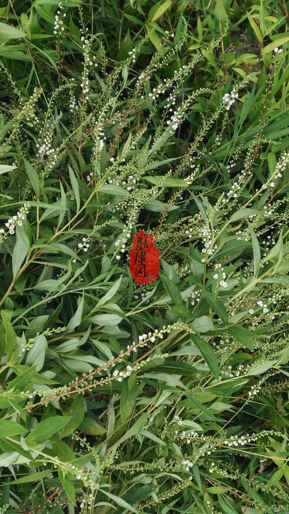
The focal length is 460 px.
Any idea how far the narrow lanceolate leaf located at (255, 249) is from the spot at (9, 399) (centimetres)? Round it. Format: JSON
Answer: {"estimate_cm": 37}
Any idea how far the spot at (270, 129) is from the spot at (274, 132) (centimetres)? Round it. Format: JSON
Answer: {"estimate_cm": 1}
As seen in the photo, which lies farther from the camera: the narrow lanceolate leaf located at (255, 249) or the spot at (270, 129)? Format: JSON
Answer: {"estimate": "spot at (270, 129)"}
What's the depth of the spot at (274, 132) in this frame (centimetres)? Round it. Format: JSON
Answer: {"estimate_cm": 86}
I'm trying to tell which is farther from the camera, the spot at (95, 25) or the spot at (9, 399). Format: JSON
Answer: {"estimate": "spot at (95, 25)"}
